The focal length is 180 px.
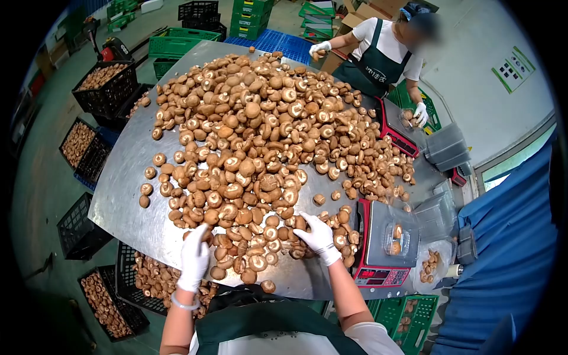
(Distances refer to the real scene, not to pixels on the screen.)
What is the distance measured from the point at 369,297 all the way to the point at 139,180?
95.7 centimetres

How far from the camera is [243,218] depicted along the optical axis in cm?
48.6

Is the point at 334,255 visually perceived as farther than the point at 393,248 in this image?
No

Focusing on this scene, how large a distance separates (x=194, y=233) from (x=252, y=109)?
1.273 ft

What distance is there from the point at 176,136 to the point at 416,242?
1011mm

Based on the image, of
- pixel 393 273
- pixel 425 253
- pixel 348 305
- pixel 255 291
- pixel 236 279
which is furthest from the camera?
pixel 425 253

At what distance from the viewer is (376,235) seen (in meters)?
0.53

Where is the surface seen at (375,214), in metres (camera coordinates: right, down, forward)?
(0.306, 0.109, 0.558)

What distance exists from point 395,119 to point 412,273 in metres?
0.80

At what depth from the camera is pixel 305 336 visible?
19.4 cm

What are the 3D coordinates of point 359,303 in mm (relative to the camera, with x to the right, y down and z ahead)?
(189, 304, 355)

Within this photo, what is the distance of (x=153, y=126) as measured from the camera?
1.802 ft

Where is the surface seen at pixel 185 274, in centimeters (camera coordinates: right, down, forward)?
(-23.4, 21.8, 34.2)

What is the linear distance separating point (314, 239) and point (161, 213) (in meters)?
0.48

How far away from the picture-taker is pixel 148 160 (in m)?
0.51

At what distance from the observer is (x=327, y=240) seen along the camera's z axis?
459 millimetres

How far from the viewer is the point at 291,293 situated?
499 millimetres

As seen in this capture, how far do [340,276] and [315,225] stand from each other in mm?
152

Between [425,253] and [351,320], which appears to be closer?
[351,320]

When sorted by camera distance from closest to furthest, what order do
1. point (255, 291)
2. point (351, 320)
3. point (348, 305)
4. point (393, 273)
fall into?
point (351, 320), point (348, 305), point (255, 291), point (393, 273)

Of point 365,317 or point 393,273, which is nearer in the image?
point 365,317

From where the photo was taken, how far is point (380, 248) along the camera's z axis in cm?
51.9

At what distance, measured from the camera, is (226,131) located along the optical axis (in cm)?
54.6
